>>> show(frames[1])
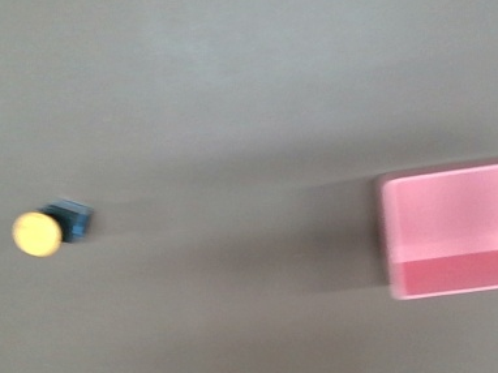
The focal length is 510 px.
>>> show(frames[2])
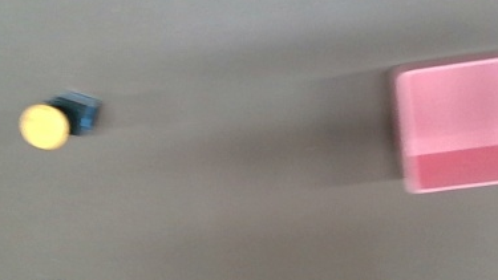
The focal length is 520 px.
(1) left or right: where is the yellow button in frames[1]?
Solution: left
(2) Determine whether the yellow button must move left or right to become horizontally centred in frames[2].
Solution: right
